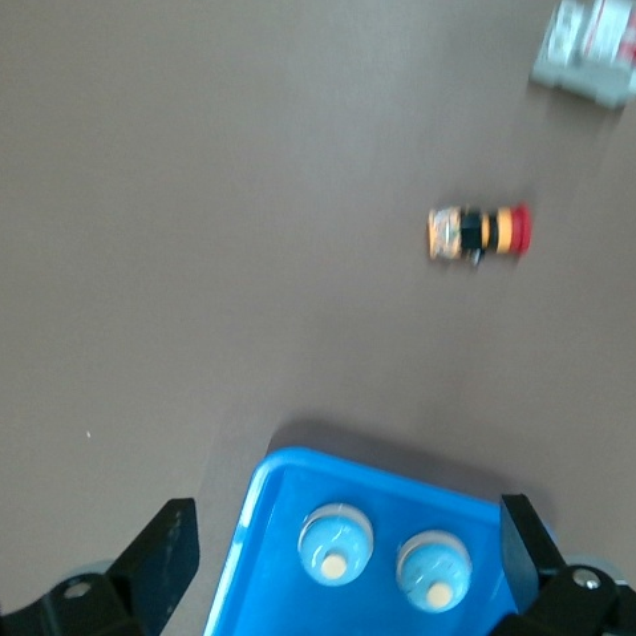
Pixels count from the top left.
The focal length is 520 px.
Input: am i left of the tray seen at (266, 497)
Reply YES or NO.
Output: NO
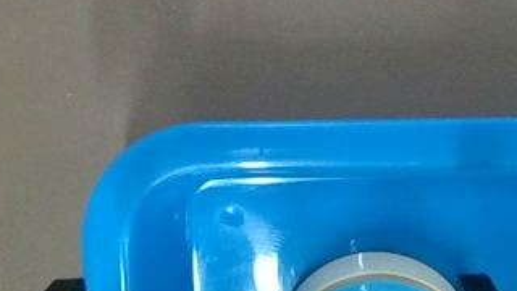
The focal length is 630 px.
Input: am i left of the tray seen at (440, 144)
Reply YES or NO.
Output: YES
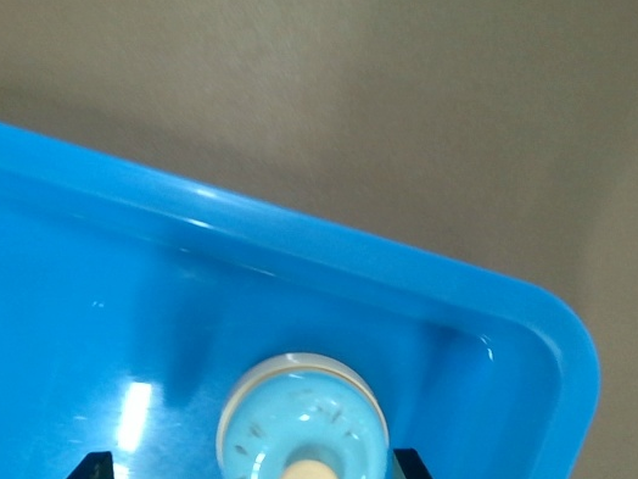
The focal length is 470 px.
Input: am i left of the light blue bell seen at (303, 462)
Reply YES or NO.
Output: YES
